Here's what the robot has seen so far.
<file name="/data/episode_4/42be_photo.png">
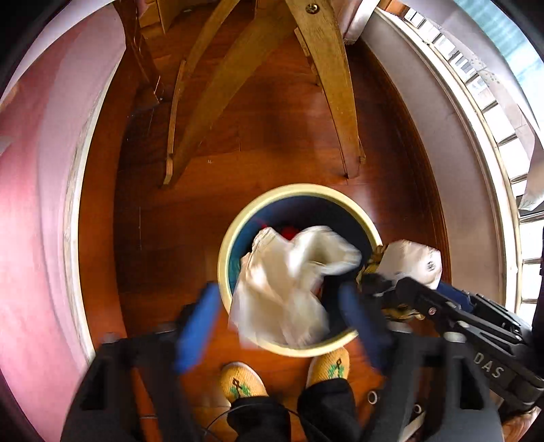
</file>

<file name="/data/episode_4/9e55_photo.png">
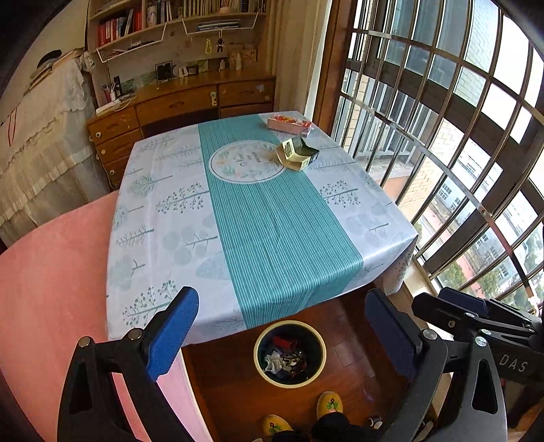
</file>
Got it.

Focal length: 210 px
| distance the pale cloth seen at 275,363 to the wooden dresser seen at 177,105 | 138.8 cm |
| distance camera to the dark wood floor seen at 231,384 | 70.5 cm |
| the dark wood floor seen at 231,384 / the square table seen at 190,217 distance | 74.3 cm |
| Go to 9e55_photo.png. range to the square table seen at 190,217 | 39.7 cm |
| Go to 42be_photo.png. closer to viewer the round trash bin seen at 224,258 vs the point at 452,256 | the round trash bin seen at 224,258 |
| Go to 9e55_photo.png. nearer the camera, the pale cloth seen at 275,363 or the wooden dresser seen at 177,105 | the pale cloth |
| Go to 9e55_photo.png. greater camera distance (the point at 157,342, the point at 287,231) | the point at 287,231 |
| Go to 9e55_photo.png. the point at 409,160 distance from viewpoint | 71.1 cm |
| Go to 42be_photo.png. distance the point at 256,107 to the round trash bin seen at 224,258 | 49.7 cm |
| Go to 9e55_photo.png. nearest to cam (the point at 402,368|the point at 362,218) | the point at 402,368 |
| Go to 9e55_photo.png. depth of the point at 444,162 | 53.7 cm |
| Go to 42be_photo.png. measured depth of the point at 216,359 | 45.8 cm |
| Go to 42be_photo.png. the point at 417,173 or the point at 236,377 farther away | the point at 417,173 |
